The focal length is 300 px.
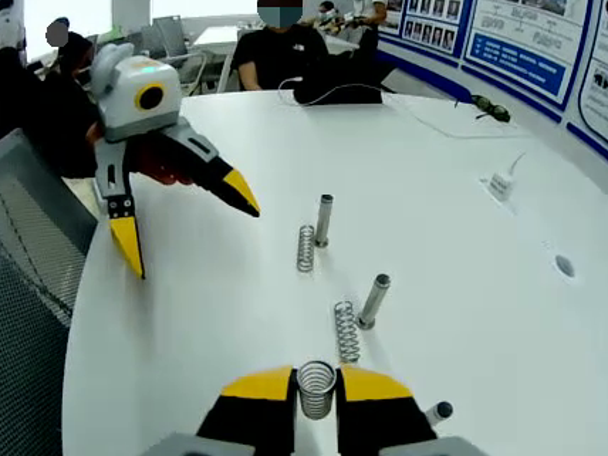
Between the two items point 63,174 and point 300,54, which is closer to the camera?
point 63,174

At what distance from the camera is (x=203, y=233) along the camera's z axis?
1.010 ft

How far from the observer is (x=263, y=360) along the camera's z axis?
21.0 cm

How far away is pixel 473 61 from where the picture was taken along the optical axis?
210.5 cm

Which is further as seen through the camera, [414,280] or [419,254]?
[419,254]

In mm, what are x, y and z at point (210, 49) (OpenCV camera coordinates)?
(-639, -1201, 1691)

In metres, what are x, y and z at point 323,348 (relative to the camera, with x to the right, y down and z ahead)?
(0.014, 0.095, 0.221)

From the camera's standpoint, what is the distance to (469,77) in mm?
2219

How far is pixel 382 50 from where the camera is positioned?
3.559 meters

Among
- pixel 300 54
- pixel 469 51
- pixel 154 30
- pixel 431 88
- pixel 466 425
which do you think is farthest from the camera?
pixel 154 30

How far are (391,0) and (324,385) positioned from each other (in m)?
4.382

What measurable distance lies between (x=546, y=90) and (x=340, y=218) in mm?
2272

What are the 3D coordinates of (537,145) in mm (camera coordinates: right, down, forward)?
(721, -258, 696)

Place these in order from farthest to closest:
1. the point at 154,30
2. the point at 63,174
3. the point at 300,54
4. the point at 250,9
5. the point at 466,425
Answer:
1. the point at 250,9
2. the point at 154,30
3. the point at 300,54
4. the point at 63,174
5. the point at 466,425

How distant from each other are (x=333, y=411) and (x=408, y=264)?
17.0cm

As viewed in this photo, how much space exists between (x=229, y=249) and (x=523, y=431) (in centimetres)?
32.7

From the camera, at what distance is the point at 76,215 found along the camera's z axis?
28.1 cm

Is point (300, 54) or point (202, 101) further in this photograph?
point (300, 54)

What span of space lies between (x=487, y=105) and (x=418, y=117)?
0.395 m

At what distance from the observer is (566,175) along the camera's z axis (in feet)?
1.850

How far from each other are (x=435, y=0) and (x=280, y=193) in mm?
3367

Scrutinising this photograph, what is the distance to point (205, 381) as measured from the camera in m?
0.191

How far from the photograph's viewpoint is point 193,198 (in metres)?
0.354
